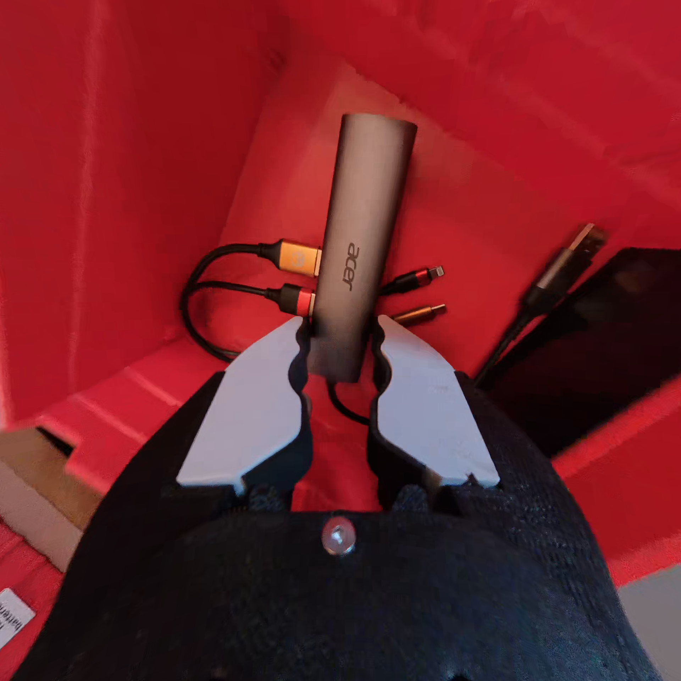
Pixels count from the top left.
Which is closer: the metal USB plug at x=575, y=250, point x=545, y=88?
Answer: point x=545, y=88
Which is closer: the orange plug at x=298, y=258, the black divider at x=608, y=331?
Answer: the black divider
Which is closer: point x=53, y=111, the red plug at x=294, y=296?
Answer: point x=53, y=111
